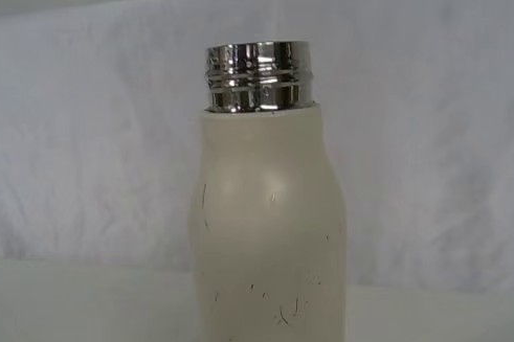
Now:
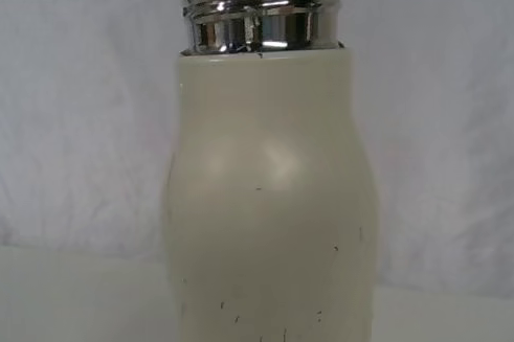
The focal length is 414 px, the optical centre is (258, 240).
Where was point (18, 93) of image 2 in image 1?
[34, 121]
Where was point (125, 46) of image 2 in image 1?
[133, 79]
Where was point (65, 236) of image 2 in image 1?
[76, 250]
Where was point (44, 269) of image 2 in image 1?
[61, 280]
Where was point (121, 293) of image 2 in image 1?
[134, 299]
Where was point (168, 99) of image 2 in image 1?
[172, 125]
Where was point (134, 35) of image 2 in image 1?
[141, 69]
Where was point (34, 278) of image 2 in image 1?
[52, 288]
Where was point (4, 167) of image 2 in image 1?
[20, 188]
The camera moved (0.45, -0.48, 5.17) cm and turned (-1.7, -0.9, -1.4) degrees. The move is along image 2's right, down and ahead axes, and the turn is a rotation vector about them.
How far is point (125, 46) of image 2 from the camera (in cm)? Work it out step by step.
In image 1: (133, 79)
Lens distortion: small
Corrected for the turn = (133, 79) rotated by (1.7, 0.9, 1.4) degrees = (143, 62)
Disparity in x = 143 - 125 = 18 px
Pixels from centre = 143 - 258 = -115 px
Depth = (focal length × move right - pixels from centre × move ahead) / disparity = (414 × 0.45 - (-115) × 5.17) / 18 = (186.3 - (-594.55)) / 18 = 780.85 / 18 = 43.4 cm
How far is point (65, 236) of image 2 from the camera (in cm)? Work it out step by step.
In image 1: (76, 250)
Lens distortion: small
Corrected for the turn = (76, 250) rotated by (1.7, 0.9, 1.4) degrees = (84, 233)
Disparity in x = 84 - 65 = 19 px
Pixels from centre = 84 - 258 = -174 px
Depth = (focal length × move right - pixels from centre × move ahead) / disparity = (414 × 0.45 - (-174) × 5.17) / 19 = (186.3 - (-899.58)) / 19 = 1085.88 / 19 = 57.2 cm
